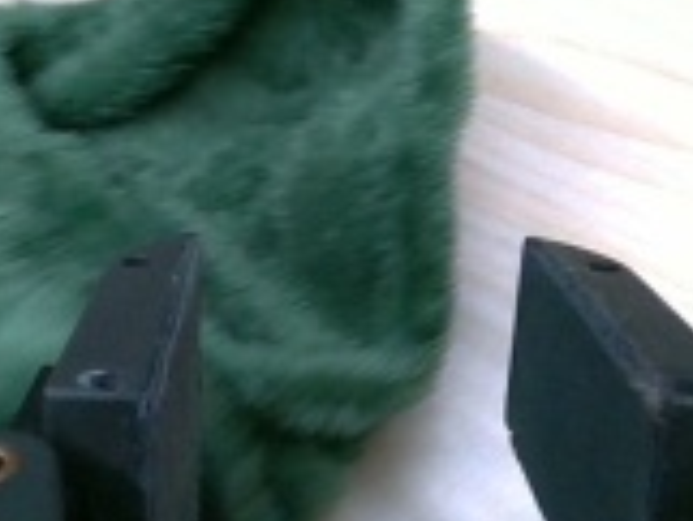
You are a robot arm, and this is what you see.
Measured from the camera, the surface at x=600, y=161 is 0.213 metres away.
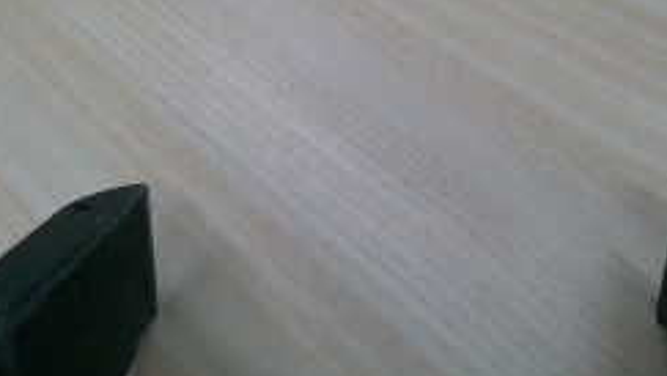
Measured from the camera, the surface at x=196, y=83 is 0.125 metres away.
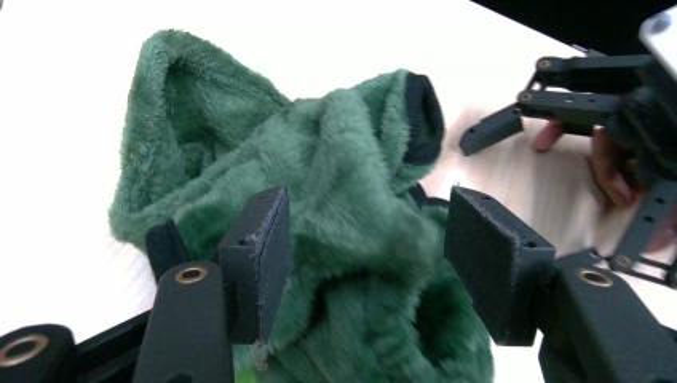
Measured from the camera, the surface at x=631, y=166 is 0.223 metres away.
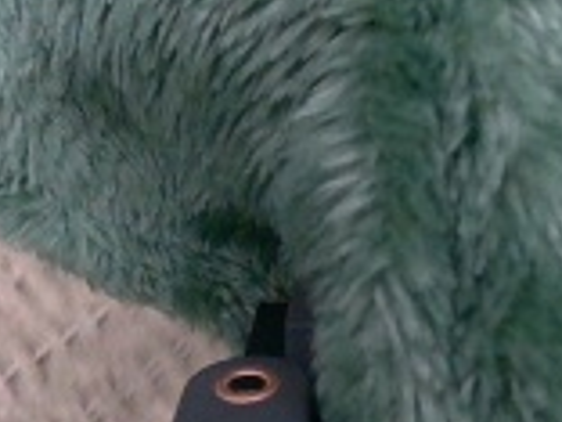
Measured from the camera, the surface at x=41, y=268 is 0.264 metres away.
